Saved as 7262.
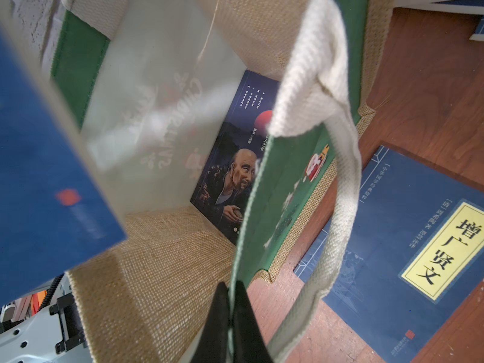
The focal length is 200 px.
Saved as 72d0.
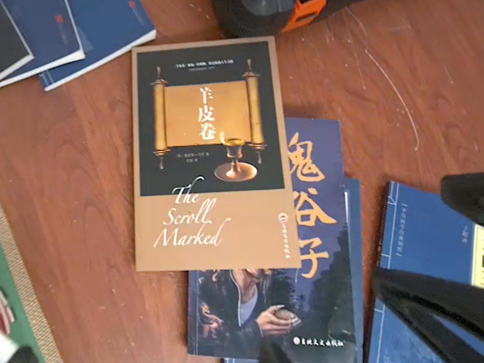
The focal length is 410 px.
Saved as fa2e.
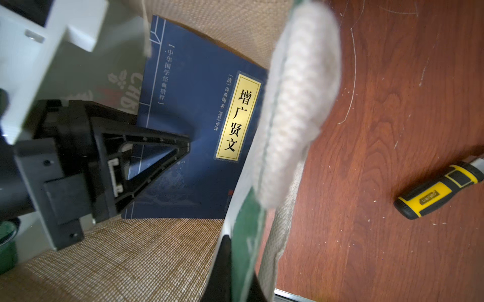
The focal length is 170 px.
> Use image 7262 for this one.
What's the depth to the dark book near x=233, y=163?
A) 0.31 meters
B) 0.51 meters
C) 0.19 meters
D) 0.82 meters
A
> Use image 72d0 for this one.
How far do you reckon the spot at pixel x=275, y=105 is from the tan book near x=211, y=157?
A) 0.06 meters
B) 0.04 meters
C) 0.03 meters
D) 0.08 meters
D
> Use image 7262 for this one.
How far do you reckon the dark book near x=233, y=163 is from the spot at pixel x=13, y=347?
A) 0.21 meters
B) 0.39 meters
B
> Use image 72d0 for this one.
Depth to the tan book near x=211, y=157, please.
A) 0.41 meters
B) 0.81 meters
A
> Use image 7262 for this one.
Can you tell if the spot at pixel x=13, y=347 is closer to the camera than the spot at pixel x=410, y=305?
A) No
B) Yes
A
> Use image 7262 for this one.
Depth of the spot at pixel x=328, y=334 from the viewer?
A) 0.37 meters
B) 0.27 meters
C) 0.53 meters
B
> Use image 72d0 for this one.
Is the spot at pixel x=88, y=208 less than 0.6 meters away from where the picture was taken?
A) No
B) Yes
B
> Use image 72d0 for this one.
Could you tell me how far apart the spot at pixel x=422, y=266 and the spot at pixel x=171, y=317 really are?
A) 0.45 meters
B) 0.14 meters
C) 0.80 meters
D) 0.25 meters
D
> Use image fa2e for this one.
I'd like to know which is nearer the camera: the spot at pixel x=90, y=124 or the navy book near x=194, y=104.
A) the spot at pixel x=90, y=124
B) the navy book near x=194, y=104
A
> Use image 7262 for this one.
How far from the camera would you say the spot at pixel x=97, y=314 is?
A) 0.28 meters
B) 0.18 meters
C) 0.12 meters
C
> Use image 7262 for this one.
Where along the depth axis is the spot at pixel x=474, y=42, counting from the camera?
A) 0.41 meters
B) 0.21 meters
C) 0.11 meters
B
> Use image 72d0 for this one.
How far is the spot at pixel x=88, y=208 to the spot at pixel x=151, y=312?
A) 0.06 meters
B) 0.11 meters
B
